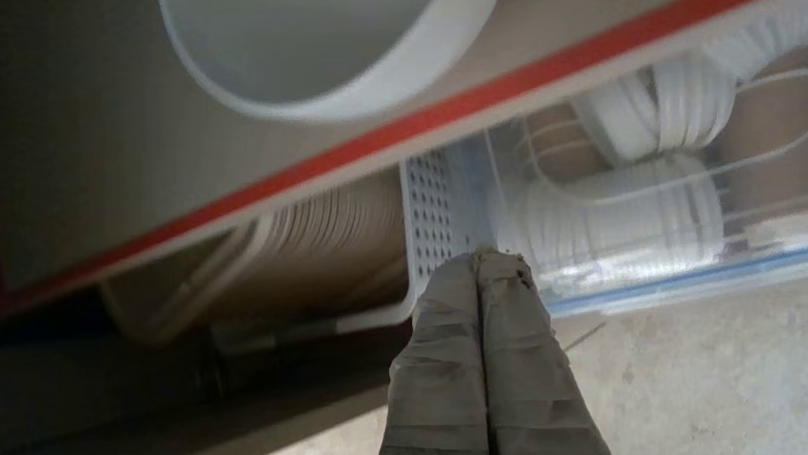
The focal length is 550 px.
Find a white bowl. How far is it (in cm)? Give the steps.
Position in the image: (306, 54)
Edge pixels: (178, 55), (460, 55)
Size in pixels = 460 - 178 = 282 px
Physical size ~ 8.8 cm
Distance = focal length * physical size / size in pixels = 550 * 8.8 / 282 = 17.2 cm
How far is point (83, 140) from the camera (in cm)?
30.0
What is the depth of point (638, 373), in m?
0.64
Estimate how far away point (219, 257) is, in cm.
38.7
